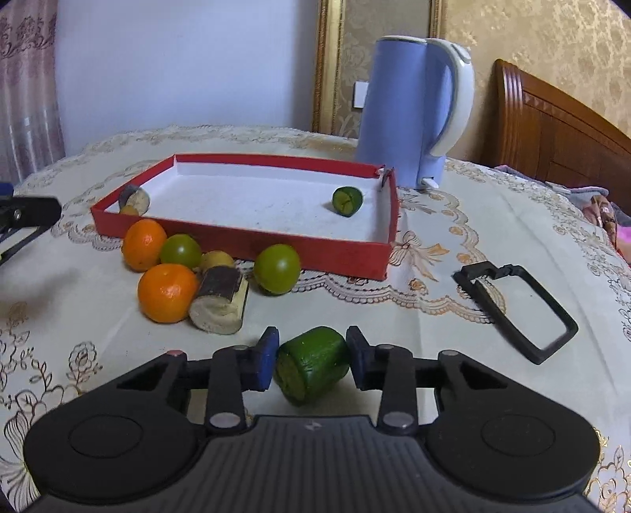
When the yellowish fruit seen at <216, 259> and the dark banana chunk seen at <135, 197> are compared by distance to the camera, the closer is the yellowish fruit.
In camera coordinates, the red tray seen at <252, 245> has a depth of 233mm.
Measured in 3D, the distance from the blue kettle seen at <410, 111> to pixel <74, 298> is 450mm.
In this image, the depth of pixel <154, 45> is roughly 784mm.
